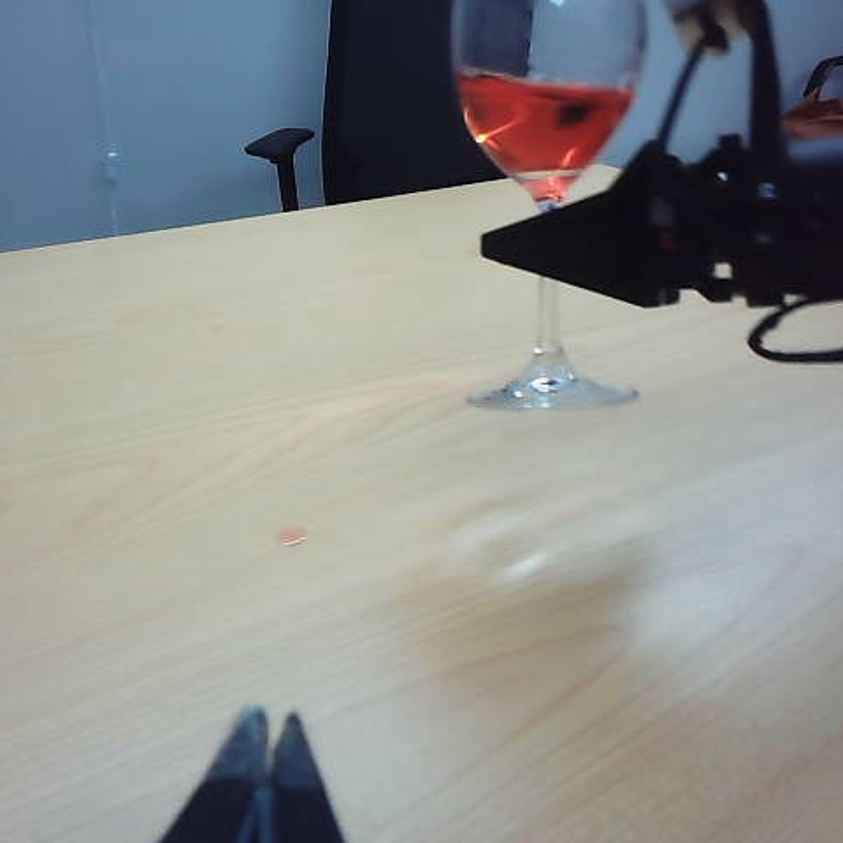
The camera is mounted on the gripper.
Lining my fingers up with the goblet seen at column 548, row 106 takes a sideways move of 8 centimetres to the right.
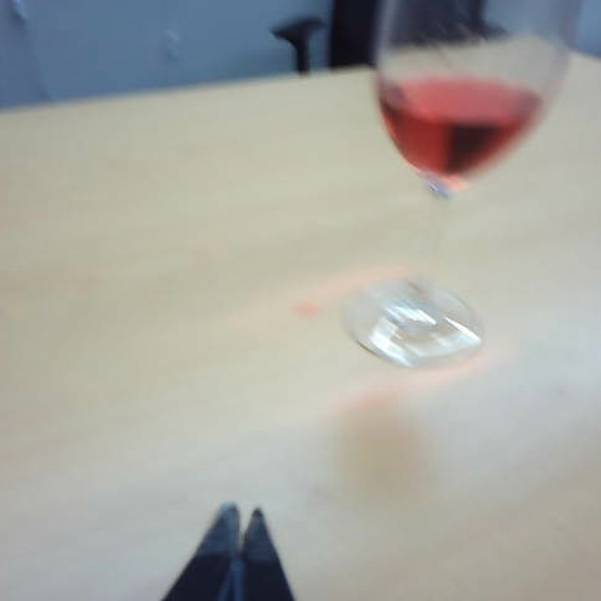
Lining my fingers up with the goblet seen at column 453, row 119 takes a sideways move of 6 centimetres to the right.
